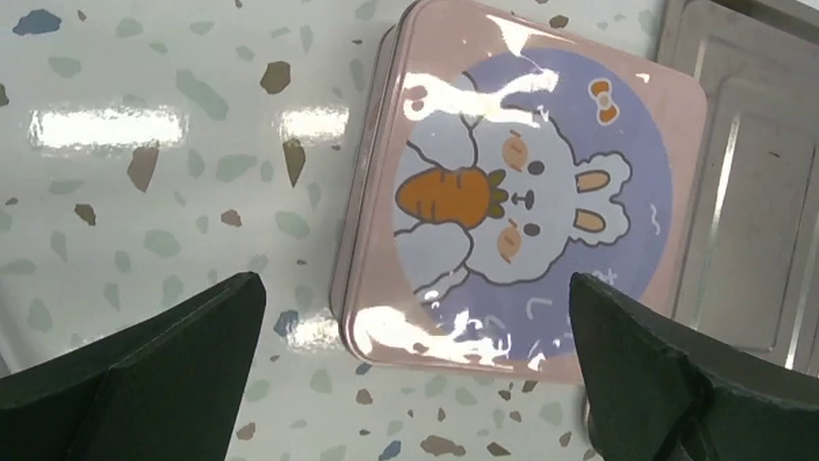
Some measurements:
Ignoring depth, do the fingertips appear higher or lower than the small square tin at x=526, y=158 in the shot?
Lower.
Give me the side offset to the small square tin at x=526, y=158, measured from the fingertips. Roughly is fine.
0.05 metres right.
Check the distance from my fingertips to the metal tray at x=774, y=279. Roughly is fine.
0.38 metres.
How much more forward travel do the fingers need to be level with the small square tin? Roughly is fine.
0.11 metres.
